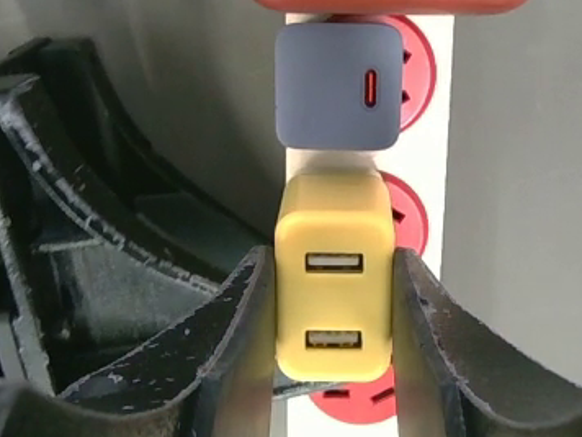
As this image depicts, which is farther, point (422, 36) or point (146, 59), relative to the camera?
point (146, 59)

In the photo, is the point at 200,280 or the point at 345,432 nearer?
the point at 200,280

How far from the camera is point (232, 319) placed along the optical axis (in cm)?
10.1

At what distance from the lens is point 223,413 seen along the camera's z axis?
77mm

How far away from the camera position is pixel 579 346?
0.232 m

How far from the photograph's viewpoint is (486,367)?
0.081 metres

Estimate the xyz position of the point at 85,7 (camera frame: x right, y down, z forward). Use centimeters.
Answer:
(-6.8, -7.0, 21.4)

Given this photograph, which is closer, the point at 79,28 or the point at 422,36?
the point at 422,36

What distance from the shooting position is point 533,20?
0.639ft

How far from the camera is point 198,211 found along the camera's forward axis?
210 mm

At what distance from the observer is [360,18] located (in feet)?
0.436

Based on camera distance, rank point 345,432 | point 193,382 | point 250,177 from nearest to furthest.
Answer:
point 193,382, point 345,432, point 250,177

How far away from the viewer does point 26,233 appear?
0.151m

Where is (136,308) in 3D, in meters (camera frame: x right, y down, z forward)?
(-0.039, 0.023, 0.170)

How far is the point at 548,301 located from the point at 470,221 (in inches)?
1.69

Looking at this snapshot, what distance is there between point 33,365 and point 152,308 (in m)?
0.030

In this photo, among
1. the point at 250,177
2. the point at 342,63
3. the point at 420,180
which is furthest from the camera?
the point at 250,177

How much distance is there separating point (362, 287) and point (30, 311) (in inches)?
3.03

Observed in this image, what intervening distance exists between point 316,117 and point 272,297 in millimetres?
40

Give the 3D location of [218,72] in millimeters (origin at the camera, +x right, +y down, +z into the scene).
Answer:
(-24, -49, 215)

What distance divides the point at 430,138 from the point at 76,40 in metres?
0.116

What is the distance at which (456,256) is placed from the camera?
227 millimetres

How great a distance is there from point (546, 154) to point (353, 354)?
0.374 feet
